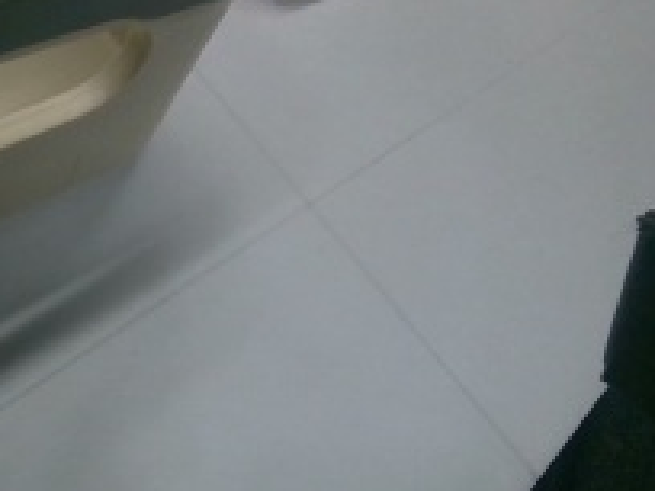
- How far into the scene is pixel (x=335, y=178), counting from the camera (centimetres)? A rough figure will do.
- Approximately 24cm.
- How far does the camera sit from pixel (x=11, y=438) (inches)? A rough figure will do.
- Approximately 6in.
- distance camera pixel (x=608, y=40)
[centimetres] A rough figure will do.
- Approximately 36cm.
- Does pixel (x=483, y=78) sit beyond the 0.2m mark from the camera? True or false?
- True.
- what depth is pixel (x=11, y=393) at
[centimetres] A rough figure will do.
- Approximately 15cm.
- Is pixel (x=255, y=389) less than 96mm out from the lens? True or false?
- False.
